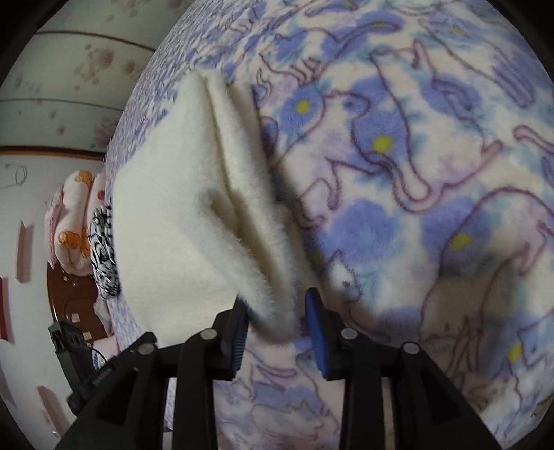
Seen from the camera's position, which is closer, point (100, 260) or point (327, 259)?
point (327, 259)

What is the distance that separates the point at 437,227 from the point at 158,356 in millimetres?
150

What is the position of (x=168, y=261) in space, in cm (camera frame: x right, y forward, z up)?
(-10.0, 17.5, -2.0)

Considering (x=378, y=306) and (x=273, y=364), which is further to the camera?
(x=273, y=364)

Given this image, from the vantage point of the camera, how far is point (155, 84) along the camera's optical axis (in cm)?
46.4

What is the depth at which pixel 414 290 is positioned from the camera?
0.348 ft

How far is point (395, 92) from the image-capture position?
10.1 centimetres

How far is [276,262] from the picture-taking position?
0.13m

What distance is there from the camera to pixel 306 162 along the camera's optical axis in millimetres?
151

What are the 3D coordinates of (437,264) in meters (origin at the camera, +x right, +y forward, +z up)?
(0.092, 0.097, -0.015)

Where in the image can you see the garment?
[194,208]

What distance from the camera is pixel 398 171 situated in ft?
0.36

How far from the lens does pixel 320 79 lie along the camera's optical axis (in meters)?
0.13

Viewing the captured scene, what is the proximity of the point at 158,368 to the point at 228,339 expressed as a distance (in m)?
0.03

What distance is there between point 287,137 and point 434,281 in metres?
0.15

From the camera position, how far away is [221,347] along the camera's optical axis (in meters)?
0.07

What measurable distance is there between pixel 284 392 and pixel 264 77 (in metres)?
0.31
